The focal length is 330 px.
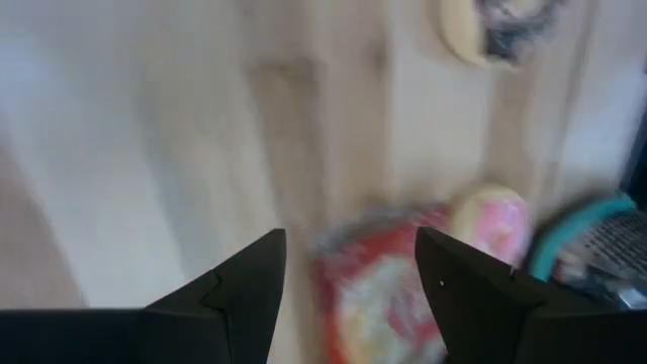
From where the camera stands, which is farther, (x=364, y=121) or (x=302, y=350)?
(x=302, y=350)

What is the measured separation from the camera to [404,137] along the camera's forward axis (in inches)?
8.28

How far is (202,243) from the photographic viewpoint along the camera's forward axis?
0.569 feet

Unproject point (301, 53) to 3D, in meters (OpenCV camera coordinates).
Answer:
(-0.012, -0.066, 0.162)

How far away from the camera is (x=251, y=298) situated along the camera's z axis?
0.069m

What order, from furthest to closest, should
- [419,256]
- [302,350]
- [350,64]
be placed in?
[302,350] → [350,64] → [419,256]

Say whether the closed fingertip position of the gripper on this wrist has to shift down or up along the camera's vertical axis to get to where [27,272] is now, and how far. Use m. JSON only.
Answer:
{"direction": "down", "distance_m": 0.019}

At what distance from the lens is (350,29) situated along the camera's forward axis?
6.68 inches

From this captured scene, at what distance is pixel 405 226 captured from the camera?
220 mm

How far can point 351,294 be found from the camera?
0.730 feet

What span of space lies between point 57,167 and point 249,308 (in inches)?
4.70

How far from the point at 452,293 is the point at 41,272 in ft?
0.557

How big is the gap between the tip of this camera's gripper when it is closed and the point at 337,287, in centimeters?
11.6

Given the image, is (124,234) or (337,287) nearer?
(124,234)

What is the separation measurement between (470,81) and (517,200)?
9.9 cm

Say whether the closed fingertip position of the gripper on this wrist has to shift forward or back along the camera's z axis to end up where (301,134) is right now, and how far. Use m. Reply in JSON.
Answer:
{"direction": "forward", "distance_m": 0.068}

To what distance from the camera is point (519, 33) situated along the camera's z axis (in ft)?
0.609

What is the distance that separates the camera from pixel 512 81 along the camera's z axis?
0.238 m

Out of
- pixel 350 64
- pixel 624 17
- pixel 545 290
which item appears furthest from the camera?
pixel 624 17

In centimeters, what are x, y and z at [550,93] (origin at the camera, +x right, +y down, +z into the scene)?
(18.3, -7.5, 26.3)

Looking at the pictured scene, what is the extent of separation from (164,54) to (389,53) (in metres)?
0.116

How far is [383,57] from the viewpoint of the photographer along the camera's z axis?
0.184 metres

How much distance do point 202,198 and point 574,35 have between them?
29.8cm

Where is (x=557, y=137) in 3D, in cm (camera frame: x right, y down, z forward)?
(20.8, -4.3, 29.0)

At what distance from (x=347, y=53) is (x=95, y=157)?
129 millimetres

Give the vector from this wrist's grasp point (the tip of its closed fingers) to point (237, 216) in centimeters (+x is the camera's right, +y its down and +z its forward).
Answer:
(-5.8, -0.2, 6.7)
